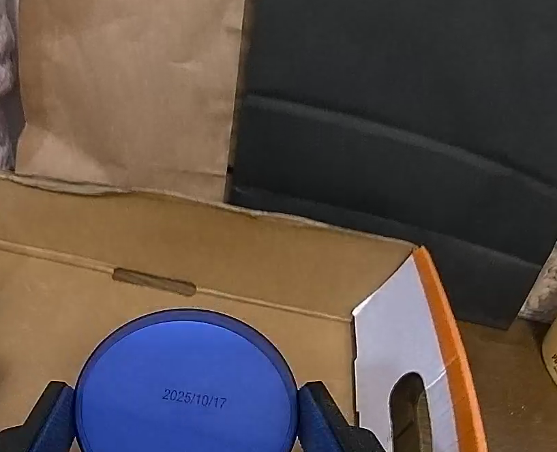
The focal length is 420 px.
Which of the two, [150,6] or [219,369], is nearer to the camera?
[219,369]

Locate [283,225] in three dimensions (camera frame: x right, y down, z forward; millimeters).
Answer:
(3, 0, 242)

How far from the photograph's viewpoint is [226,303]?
26.7 centimetres

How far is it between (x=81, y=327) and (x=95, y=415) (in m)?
0.145

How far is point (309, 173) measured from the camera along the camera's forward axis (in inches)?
10.68

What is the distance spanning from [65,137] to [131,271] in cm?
14.4

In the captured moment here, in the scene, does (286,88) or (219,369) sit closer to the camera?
(219,369)

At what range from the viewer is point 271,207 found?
0.283 meters

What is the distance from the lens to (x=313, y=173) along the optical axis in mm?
271

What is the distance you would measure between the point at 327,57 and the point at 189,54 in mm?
103

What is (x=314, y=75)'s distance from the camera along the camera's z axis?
0.794 feet

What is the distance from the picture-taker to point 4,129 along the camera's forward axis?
1.080ft

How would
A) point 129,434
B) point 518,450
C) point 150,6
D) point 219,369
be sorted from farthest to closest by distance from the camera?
point 150,6, point 518,450, point 219,369, point 129,434

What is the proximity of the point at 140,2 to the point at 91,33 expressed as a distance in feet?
0.155

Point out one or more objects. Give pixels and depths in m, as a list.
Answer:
- box [138,259]: 0.263 m
- blue-lidded jar [186,412]: 0.103 m

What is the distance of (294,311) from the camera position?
0.273m

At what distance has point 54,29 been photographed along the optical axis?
280 mm

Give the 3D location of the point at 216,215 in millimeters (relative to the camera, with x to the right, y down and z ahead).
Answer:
(-36, -6, 242)
